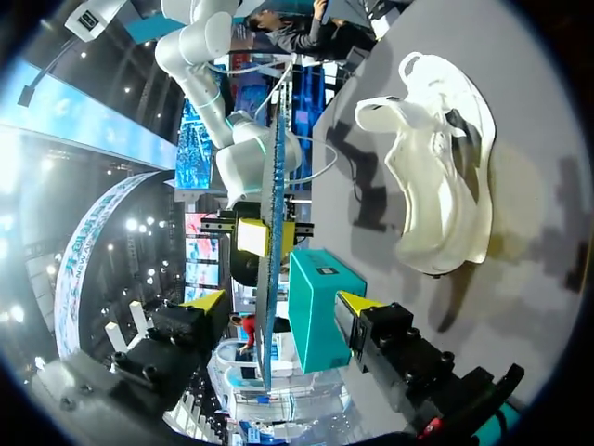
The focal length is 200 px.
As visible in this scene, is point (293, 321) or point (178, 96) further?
point (178, 96)

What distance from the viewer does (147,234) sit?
4.723 m

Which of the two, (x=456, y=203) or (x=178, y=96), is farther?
(x=178, y=96)

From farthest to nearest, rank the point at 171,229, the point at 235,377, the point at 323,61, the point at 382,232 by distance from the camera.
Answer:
the point at 171,229 > the point at 235,377 > the point at 323,61 > the point at 382,232

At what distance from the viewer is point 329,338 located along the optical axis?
444mm

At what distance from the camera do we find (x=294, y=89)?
2.266 meters

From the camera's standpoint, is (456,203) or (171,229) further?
(171,229)

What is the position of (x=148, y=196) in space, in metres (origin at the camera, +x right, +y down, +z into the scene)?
(-4.180, -0.766, 4.675)

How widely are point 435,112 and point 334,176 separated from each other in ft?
1.858

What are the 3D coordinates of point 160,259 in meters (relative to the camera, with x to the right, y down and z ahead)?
(-4.286, 1.220, 5.351)

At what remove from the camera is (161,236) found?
5406mm

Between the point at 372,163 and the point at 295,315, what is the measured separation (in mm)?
672

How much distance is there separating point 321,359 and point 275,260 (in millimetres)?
495

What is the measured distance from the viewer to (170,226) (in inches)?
230.66

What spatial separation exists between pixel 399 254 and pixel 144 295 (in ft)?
21.676

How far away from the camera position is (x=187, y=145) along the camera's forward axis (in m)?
2.115

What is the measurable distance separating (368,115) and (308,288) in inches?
29.86

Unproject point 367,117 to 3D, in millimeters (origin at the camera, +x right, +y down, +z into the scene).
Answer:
(75, -102, 162)

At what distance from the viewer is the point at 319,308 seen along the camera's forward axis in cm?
42.8

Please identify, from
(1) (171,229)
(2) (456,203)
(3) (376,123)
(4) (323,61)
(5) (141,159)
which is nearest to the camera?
(2) (456,203)

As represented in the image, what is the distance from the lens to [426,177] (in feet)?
0.639

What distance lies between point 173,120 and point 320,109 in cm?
530.8

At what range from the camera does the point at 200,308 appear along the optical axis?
8.0 cm
